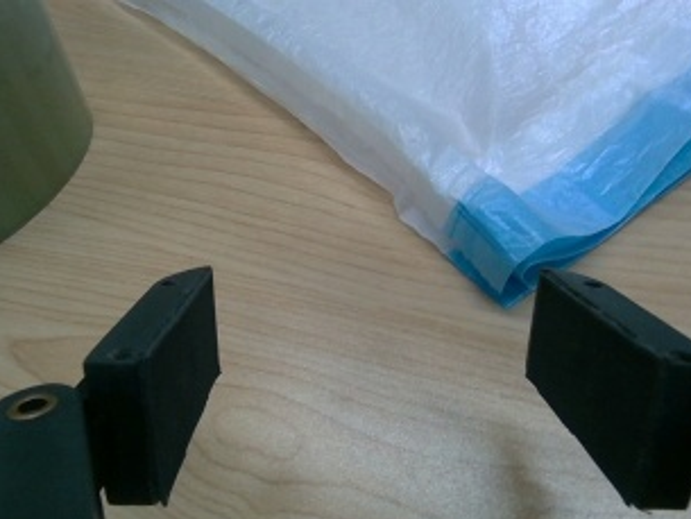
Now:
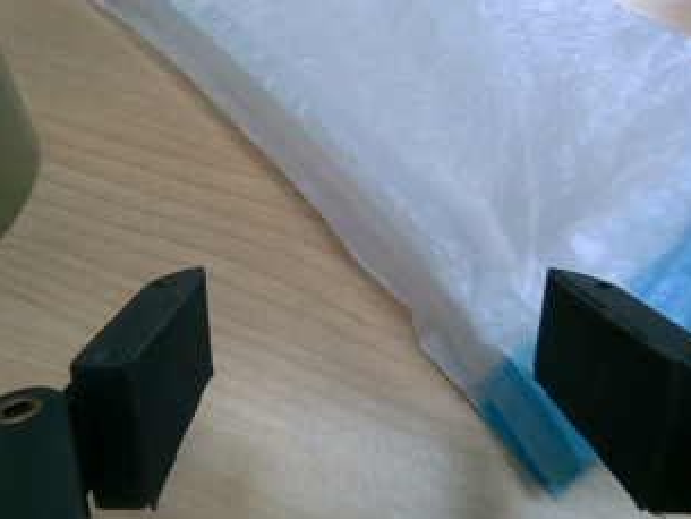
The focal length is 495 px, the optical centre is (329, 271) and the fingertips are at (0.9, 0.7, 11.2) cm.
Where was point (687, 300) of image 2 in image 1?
[625, 160]
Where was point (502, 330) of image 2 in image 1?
[455, 183]
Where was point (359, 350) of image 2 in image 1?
[350, 226]
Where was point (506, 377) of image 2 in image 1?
[460, 217]
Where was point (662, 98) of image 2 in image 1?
[621, 12]
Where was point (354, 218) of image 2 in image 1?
[344, 130]
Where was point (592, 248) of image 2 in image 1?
[546, 133]
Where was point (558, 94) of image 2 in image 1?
[523, 20]
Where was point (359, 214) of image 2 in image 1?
[347, 127]
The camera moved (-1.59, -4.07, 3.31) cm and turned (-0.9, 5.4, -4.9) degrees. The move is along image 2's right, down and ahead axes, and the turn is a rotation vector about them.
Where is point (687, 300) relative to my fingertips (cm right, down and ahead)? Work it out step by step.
In image 1: (625, 160)
Lens distortion: small
Without the rotation = (625, 160) rotated by (0.9, -5.4, 4.9) degrees = (574, 180)
Parallax in y = 180 - 300 = -120 px
Pixels from centre = 180 - 271 = -91 px
Depth = (focal length · move down - pixels from centre · move ahead) / parallax = (495 · (-4.07) - (-91) · 3.31) / (-120) = (-2014.65 - (-301.21)) / (-120) = -1713.44 / (-120) = 14.3 cm
Right of the camera = (x - centre x) · depth / focal length = (687 - 329) · 14.3 / 495 = 10.3 cm
Down from the camera = (y - centre y) · depth / focal length = (300 - 271) · 14.3 / 495 = 0.8 cm
Offset = (right, down, depth) - fingertips = (10.3, 0.8, 14.3) - (0.9, 0.7, 11.2) = (9.4, 0.1, 3.1) cm
If I closed now, would that point be between the fingertips? no
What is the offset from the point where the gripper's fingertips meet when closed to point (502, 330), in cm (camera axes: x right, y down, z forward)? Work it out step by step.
In image 1: (455, 183)
Lens distortion: small
Without the rotation = (455, 183) rotated by (0.9, -5.4, 4.9) degrees = (414, 186)
Parallax in y = 186 - 330 = -144 px
Pixels from centre = 186 - 271 = -85 px
Depth = (focal length · move down - pixels from centre · move ahead) / parallax = (495 · (-4.07) - (-85) · 3.31) / (-144) = (-2014.65 - (-281.35)) / (-144) = -1733.3 / (-144) = 12.0 cm
Right of the camera = (x - centre x) · depth / focal length = (502 - 329) · 12.0 / 495 = 4.2 cm
Down from the camera = (y - centre y) · depth / focal length = (330 - 271) · 12.0 / 495 = 1.4 cm
Offset = (right, down, depth) - fingertips = (4.2, 1.4, 12.0) - (0.9, 0.7, 11.2) = (3.3, 0.7, 0.8) cm
If I closed now, would that point be between the fingertips? maybe
